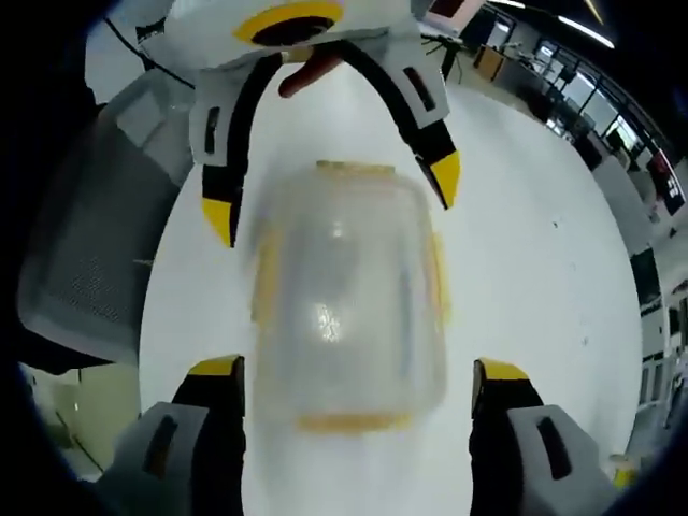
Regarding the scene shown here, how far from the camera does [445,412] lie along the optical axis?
0.536 ft

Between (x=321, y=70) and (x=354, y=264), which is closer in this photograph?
(x=321, y=70)

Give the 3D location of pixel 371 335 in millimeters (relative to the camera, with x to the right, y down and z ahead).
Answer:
(17, 63, 187)

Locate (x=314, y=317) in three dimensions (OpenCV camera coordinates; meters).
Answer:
(-0.032, 0.048, 0.189)

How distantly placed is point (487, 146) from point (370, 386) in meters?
0.427

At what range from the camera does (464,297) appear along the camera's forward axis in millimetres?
209

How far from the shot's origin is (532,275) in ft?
0.752

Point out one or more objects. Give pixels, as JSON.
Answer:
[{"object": "chair", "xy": [86, 247]}]

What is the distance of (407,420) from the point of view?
156 mm

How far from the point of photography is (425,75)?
75 millimetres

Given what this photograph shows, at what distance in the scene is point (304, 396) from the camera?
0.532 ft

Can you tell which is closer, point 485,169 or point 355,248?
point 355,248

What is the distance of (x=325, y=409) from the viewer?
159 mm

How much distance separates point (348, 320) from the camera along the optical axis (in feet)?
0.625

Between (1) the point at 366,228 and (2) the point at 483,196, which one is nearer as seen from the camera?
(1) the point at 366,228

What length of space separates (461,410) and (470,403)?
11mm

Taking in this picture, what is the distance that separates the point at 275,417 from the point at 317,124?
1.206 feet

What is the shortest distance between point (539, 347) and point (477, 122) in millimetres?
447
